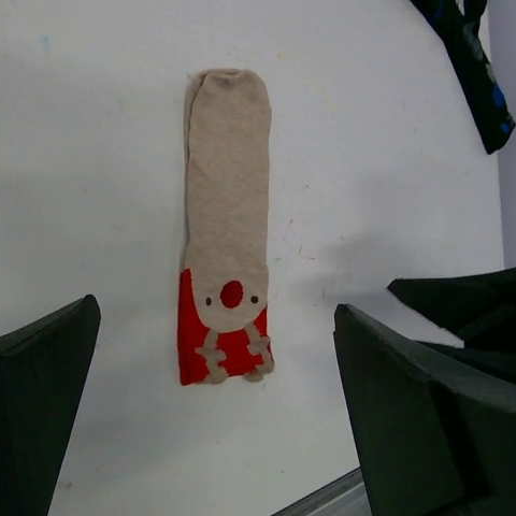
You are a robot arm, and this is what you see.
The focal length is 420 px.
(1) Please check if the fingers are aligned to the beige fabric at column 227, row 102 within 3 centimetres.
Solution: No
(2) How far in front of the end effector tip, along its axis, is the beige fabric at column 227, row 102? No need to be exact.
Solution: 22 centimetres
